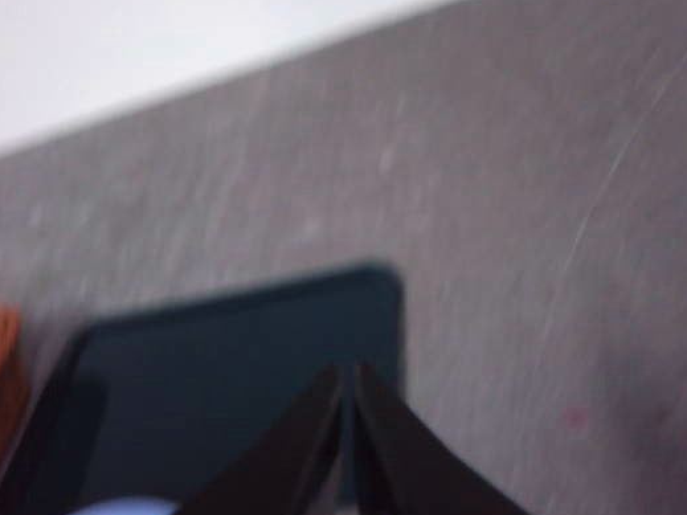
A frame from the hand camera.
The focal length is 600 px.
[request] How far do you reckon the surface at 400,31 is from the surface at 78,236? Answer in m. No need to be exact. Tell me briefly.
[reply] The straight-line distance between the surface at 400,31 and the surface at 78,236 is 0.40 m.
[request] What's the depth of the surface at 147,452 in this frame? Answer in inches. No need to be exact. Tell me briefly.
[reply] The surface at 147,452 is at a depth of 14 in.
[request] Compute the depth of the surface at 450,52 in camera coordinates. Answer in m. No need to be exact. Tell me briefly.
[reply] Measured from the camera, the surface at 450,52 is 0.57 m away.
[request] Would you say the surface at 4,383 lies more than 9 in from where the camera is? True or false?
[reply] True
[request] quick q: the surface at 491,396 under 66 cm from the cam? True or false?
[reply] True
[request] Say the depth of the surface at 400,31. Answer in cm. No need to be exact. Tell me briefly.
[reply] From where the picture was taken, the surface at 400,31 is about 65 cm away.
